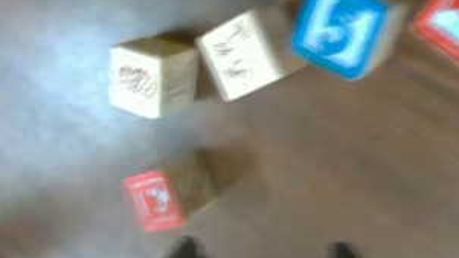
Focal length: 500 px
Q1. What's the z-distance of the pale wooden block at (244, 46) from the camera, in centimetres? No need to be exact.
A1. 20 centimetres.

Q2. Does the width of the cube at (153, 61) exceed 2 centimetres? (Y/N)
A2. Y.

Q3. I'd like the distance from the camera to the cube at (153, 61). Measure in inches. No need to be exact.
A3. 9 inches.

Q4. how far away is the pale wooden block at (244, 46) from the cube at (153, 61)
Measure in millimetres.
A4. 51 millimetres.

